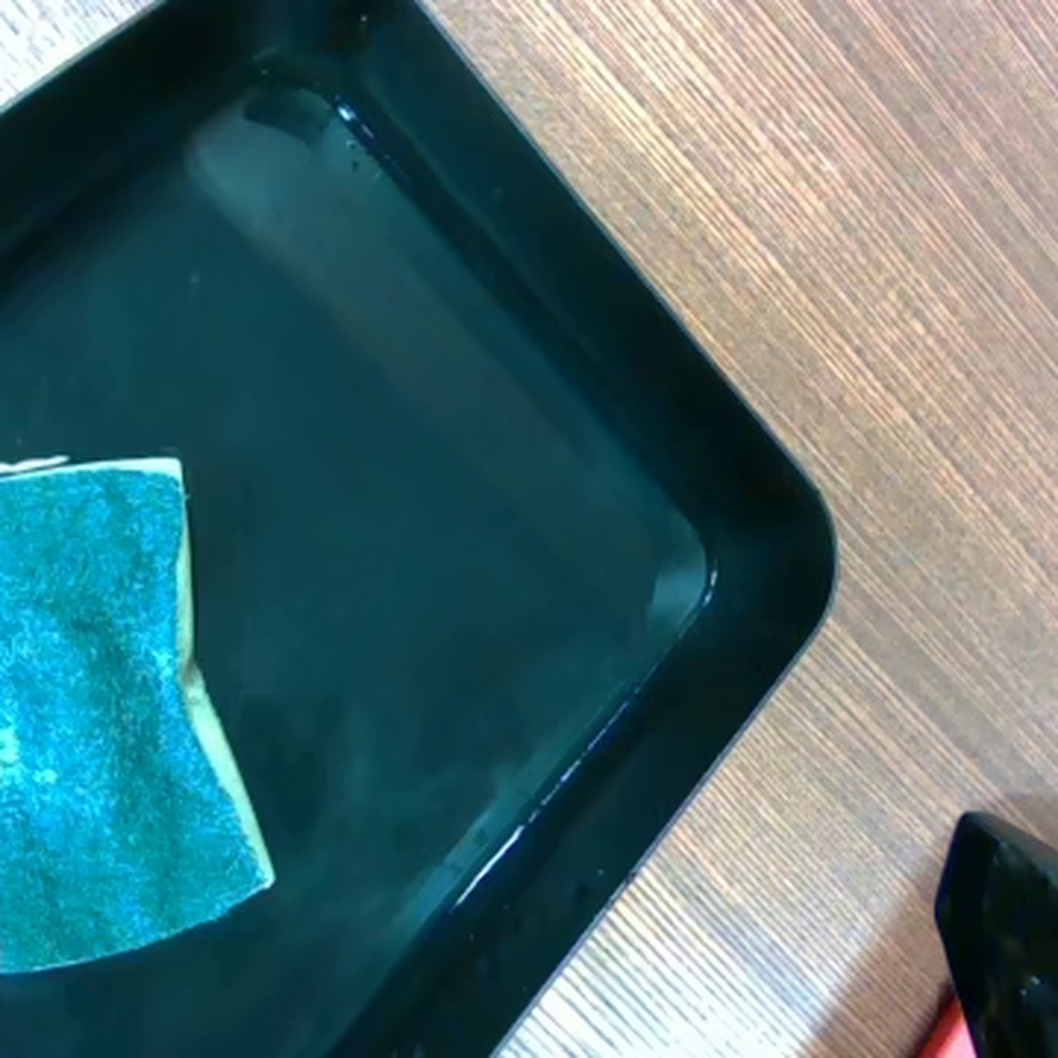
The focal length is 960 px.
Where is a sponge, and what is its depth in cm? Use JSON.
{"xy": [36, 559], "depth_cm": 16.9}
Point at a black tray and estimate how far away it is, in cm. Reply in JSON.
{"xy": [251, 263], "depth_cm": 21.8}
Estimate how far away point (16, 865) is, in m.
0.165
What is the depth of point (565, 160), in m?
0.255
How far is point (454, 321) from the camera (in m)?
0.234
